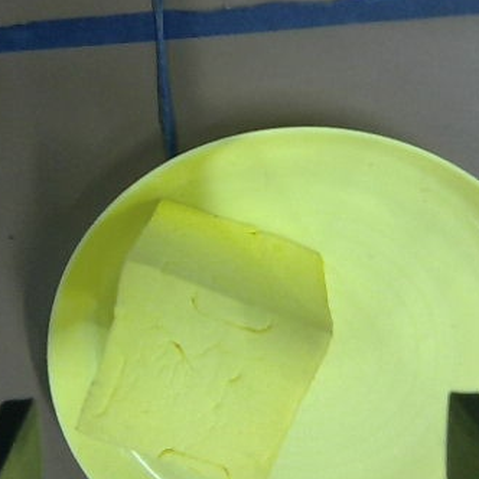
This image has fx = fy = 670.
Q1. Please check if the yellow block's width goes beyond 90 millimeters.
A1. no

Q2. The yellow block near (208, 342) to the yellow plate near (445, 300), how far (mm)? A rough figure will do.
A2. approximately 101 millimeters

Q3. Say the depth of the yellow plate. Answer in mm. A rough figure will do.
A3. approximately 248 millimeters

